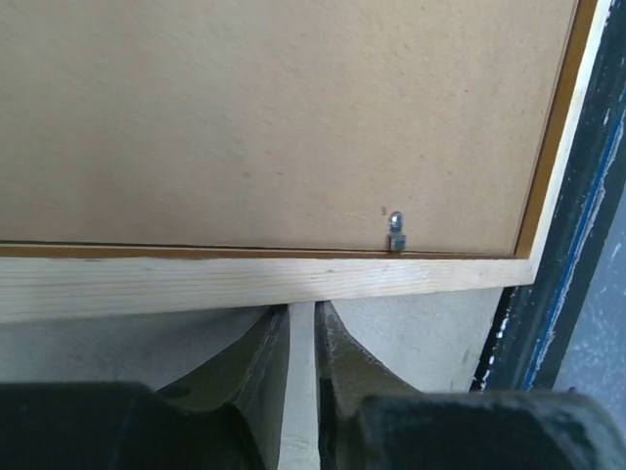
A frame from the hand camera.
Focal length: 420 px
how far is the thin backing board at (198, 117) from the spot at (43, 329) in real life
6.8 cm
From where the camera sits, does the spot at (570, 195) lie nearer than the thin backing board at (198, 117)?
no
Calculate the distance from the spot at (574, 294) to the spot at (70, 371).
32.9 cm
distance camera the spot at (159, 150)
11.2 cm
